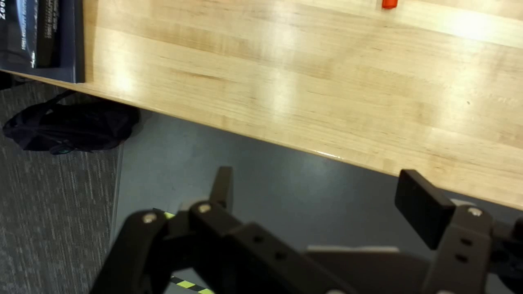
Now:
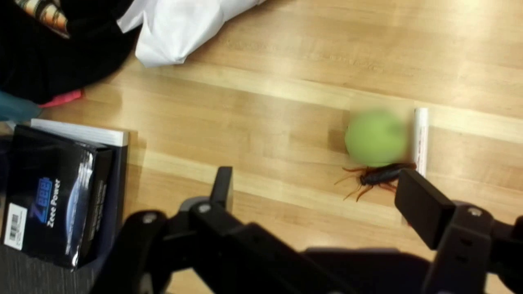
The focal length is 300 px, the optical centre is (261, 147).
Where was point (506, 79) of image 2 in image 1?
out of view
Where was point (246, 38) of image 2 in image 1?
out of view
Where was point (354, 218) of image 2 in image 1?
[322, 10]
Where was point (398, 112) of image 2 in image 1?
out of view
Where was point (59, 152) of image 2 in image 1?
out of view
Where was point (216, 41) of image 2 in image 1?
out of view
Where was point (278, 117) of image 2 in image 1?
out of view
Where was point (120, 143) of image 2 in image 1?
out of view
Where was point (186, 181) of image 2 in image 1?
out of view
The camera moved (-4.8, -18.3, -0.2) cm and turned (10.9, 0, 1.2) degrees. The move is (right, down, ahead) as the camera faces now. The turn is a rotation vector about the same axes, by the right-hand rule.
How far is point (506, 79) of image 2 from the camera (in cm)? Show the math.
Same point in image 1: out of view, so can't triangulate
Estimated depth: about 33.4 cm
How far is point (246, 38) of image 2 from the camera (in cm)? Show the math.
Same point in image 1: out of view, so can't triangulate
Estimated depth: about 38.3 cm
